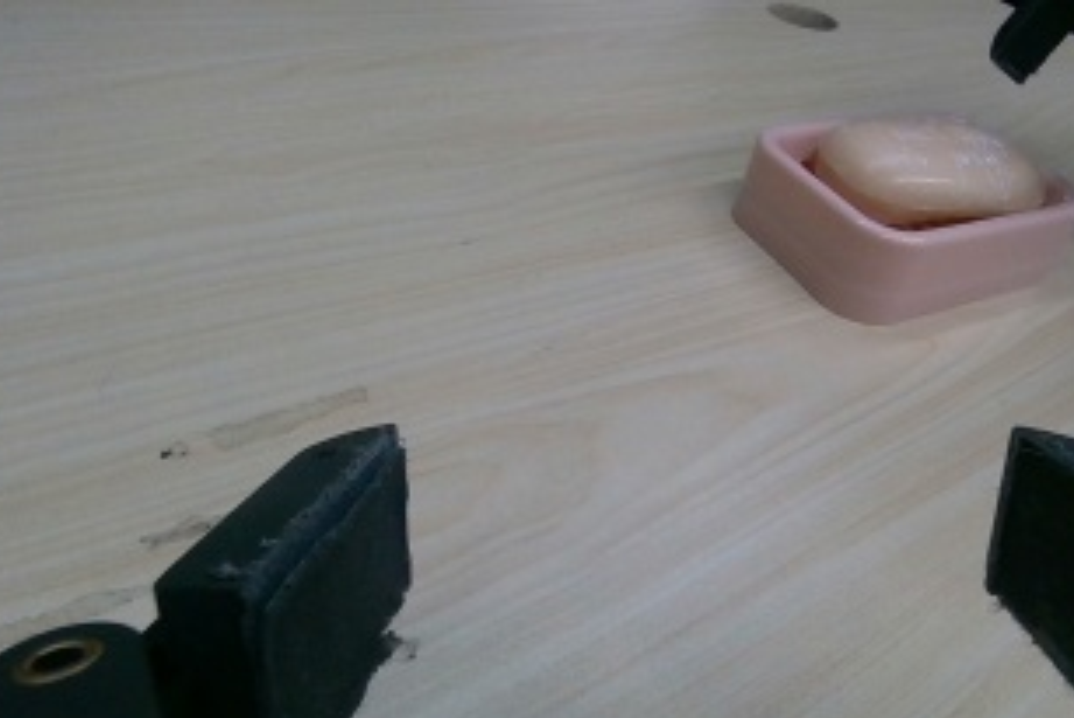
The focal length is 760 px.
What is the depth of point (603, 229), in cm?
28.4
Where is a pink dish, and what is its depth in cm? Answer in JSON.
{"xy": [883, 271], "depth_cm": 25.9}
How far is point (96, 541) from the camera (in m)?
0.17
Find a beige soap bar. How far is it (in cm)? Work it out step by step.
Pixel: (925, 169)
Edge pixels: (816, 171), (1033, 171)
Span in the image = 1033 - 816 = 217 px
Physical span ~ 8.4 cm
Depth = focal length * physical span / span in the image = 760 * 8.4 / 217 = 29.4 cm
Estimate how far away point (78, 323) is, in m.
0.21
